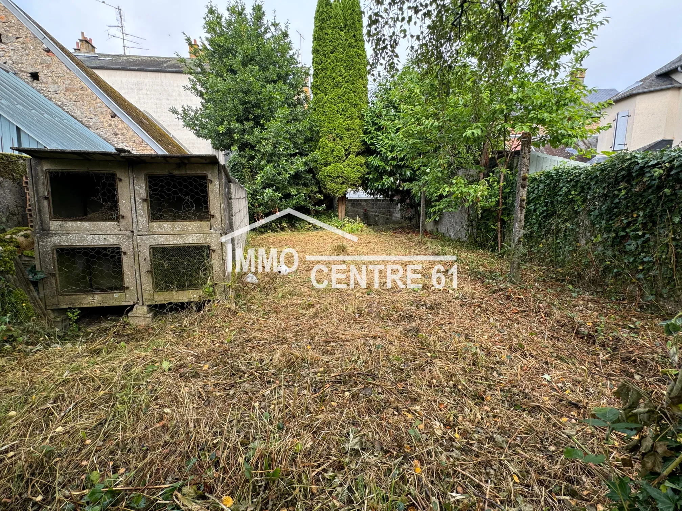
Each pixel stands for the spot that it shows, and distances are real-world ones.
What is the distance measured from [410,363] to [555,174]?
3907mm

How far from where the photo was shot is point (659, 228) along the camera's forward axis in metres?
2.89

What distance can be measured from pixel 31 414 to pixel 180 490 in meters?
1.08

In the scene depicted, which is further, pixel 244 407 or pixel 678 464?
pixel 244 407

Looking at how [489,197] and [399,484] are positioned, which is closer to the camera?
[399,484]

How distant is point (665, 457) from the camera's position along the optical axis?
0.76 m

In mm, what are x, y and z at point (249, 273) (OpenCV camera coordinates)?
(-1365, 271, 4418)

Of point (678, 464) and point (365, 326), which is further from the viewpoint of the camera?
point (365, 326)

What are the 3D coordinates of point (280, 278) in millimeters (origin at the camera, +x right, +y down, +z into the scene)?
(-876, 333, 4305)

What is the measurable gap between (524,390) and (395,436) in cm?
100

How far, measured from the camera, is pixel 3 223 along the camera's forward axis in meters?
2.93

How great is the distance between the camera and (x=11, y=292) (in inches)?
96.8

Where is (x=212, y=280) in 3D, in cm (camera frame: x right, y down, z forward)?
(-142, 28, 326)

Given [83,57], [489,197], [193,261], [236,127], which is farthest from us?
[83,57]

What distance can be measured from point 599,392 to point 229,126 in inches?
379

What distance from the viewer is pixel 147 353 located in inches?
92.1

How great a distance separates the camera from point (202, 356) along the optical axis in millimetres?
2332

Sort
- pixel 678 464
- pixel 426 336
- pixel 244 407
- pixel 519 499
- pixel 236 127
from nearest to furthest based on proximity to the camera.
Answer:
pixel 678 464 < pixel 519 499 < pixel 244 407 < pixel 426 336 < pixel 236 127

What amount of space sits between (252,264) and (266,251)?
3.05ft

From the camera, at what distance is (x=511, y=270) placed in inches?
155

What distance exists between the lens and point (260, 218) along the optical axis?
31.6 feet

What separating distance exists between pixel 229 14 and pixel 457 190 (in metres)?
9.07

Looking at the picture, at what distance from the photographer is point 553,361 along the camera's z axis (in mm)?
2277
